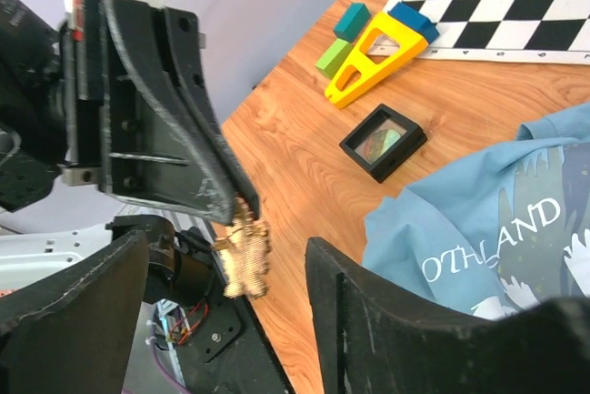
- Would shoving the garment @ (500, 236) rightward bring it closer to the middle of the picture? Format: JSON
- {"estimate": "no"}
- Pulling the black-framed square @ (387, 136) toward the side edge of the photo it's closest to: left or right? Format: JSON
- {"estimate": "right"}
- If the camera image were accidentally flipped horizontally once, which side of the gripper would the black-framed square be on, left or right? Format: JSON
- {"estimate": "left"}
